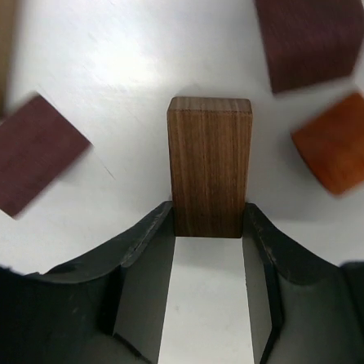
gripper has to go right for the dark brown cube at (310, 25)? -> Yes
does the tool need to go right to center on the reddish-orange block at (347, 143) -> Yes
Robot, how far are your fingertips from the brown wood bar at (209, 164)? -> The distance from the fingertips to the brown wood bar at (209, 164) is 3.4 centimeters.
Tell me which way, left or right, the TCP should go for the dark reddish flat block at (21, 156). -> Horizontally, the dark reddish flat block at (21, 156) is offset from the gripper to the left.
How far is the dark reddish flat block at (21, 156) from me, looking through this camera? -> The distance between the camera and the dark reddish flat block at (21, 156) comes out to 12.0 centimeters.
